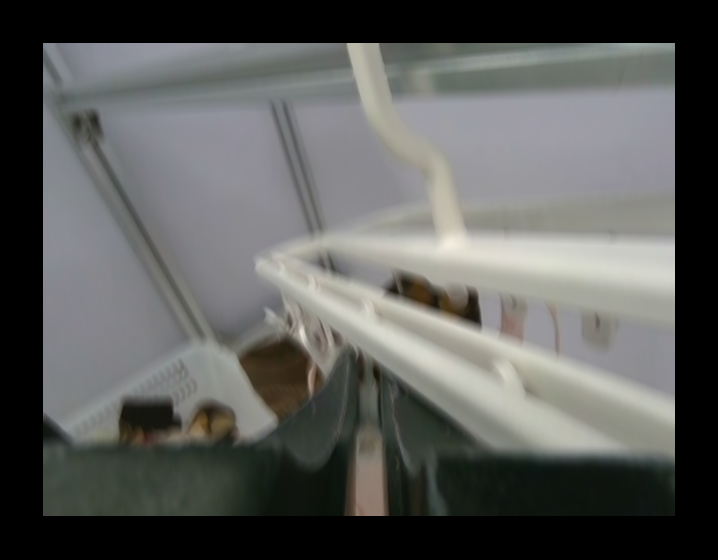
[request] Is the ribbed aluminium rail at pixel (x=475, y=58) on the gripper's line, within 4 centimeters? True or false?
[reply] False
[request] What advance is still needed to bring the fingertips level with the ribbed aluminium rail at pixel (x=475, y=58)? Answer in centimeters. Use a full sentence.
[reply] Along the tool axis, the ribbed aluminium rail at pixel (x=475, y=58) sits beyond the tool tip by 7.0 centimeters.
